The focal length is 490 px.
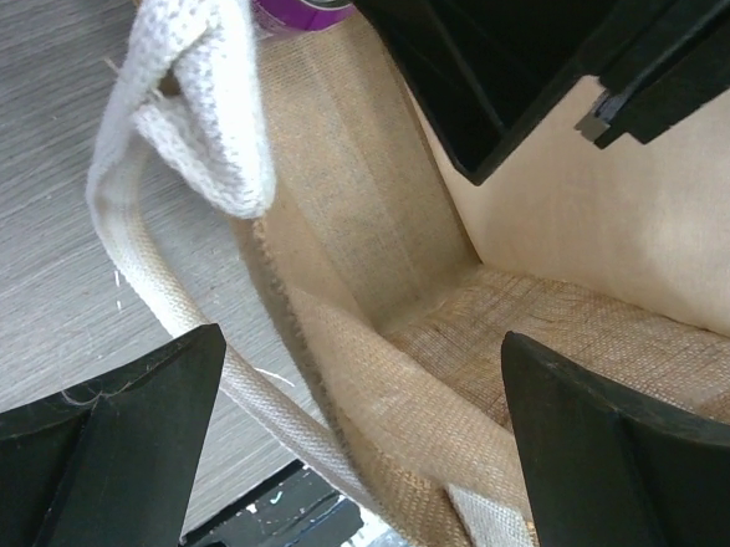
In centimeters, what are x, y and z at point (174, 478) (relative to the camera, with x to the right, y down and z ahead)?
(-4.5, 4.8, 11.3)

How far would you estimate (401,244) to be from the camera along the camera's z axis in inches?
14.66

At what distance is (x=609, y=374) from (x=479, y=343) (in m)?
0.10

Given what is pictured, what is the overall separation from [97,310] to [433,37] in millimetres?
265

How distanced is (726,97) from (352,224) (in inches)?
8.84

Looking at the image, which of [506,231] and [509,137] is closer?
[509,137]

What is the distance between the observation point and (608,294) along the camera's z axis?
0.953 feet

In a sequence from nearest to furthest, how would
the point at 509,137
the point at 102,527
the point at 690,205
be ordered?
the point at 102,527 → the point at 509,137 → the point at 690,205

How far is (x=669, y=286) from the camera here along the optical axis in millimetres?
253

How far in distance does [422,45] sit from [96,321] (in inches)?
10.41

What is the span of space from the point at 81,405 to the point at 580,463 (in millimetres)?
93

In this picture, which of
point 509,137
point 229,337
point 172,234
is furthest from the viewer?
point 229,337

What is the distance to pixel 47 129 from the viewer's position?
26.0 centimetres

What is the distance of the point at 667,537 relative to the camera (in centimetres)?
6.8

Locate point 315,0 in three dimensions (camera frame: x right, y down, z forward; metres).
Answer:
(-0.020, -0.107, 0.192)

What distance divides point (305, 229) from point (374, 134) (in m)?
0.08

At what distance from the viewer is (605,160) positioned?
25.9 centimetres

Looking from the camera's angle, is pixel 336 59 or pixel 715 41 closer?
pixel 715 41

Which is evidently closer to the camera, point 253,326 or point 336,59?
point 336,59

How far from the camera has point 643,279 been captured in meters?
0.27

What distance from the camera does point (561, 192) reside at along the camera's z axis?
0.955ft

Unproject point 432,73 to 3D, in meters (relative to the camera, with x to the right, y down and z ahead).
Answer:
(0.018, -0.052, 0.128)

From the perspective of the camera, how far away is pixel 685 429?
7.5cm
